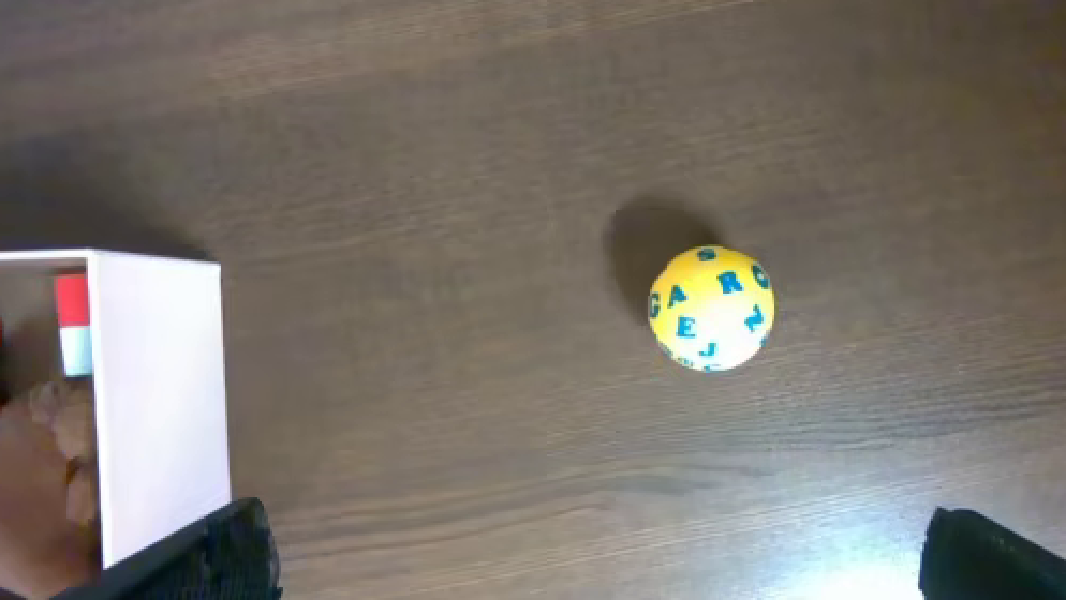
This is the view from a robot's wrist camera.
If a vertical line swept across the image from right to left, which would it hit last: the brown plush or the ball? Return JSON. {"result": "the brown plush"}
Would the ball be on the right or left hand side of a person looking over the camera's shoulder? Return JSON. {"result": "right"}
